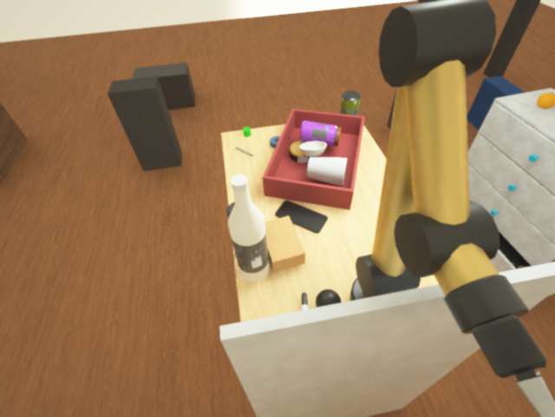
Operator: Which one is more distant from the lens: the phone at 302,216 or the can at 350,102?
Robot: the can
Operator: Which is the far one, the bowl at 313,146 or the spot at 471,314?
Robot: the bowl at 313,146
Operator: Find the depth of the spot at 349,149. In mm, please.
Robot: 1089 mm
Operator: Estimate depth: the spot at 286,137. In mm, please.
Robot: 1089 mm
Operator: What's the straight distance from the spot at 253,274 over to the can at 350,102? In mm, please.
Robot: 707 mm
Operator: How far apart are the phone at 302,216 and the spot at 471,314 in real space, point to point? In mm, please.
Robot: 562 mm
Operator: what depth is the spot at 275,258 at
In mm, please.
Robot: 749 mm
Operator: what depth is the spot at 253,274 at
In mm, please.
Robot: 737 mm
